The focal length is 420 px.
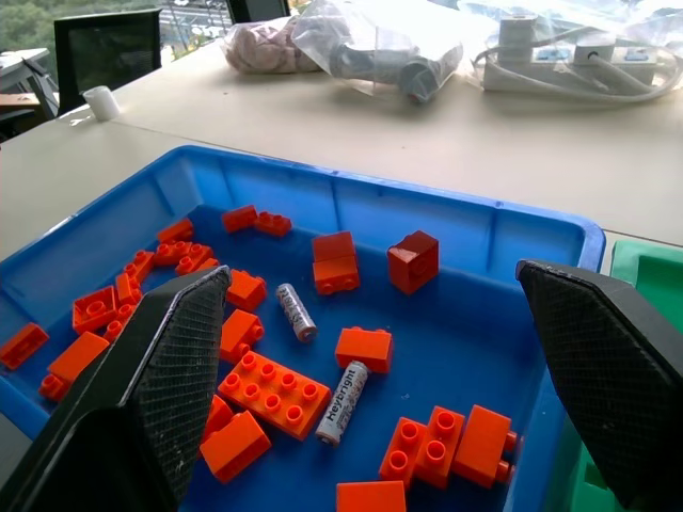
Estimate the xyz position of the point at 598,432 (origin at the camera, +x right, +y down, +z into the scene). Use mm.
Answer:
(44, 30, 71)

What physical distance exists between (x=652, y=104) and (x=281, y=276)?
0.387 m

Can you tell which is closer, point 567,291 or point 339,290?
point 567,291

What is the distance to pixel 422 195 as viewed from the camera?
0.830 feet

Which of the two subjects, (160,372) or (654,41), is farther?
(654,41)

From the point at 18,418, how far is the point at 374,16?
0.544 metres

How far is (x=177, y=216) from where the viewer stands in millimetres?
371

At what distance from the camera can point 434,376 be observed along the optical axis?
221 millimetres

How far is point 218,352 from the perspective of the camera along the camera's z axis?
8.9cm

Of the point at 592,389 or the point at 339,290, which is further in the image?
the point at 339,290

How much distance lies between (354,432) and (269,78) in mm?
586

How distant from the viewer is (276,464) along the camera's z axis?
202mm

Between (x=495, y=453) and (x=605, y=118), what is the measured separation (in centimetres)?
35.6

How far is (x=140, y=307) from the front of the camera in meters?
0.072

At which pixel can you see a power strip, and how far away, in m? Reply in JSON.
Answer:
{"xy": [577, 59], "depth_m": 0.402}

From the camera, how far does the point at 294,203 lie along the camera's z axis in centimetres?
32.0

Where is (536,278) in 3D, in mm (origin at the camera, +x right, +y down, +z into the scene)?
(43, 5, 91)

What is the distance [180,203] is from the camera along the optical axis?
0.370 m
